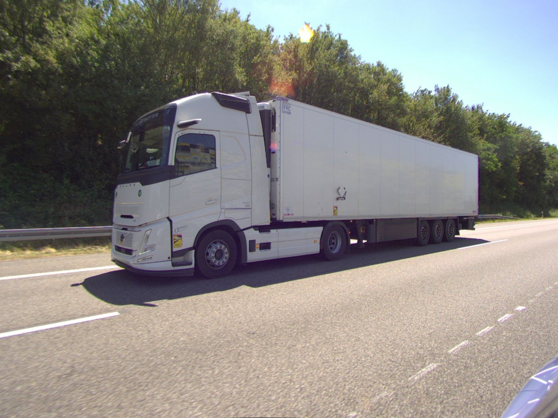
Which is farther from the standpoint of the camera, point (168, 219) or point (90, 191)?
point (90, 191)

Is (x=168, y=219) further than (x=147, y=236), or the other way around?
(x=147, y=236)

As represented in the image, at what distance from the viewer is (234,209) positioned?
24.1 ft

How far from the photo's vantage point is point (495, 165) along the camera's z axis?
45.6 meters

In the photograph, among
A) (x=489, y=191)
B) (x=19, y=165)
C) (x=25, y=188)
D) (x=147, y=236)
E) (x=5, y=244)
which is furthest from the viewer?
(x=489, y=191)

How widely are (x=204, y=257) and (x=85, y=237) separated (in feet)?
26.2

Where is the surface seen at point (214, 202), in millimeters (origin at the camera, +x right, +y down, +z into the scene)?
(-1320, -127, 7007)

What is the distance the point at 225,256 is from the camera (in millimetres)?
7445

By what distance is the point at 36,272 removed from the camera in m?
7.24

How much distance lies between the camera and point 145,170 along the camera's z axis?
801 centimetres

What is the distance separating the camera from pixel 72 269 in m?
7.65

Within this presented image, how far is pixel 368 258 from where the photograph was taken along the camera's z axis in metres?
9.70

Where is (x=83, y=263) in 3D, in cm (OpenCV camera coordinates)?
(-490, 132, 849)

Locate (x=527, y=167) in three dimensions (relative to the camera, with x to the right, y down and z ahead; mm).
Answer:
(42664, -6953, 61498)

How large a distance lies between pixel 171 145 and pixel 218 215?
2724 mm

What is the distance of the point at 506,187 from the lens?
53.4m

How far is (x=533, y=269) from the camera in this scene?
8297 millimetres

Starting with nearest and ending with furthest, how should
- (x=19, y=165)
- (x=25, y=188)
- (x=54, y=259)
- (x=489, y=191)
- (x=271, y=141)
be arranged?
(x=271, y=141), (x=54, y=259), (x=25, y=188), (x=19, y=165), (x=489, y=191)

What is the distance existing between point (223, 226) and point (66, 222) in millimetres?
8528

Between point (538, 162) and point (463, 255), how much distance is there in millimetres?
67732

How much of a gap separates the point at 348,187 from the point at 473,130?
39560mm

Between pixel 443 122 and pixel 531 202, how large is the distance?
34.9 metres

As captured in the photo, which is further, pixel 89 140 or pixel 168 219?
pixel 89 140
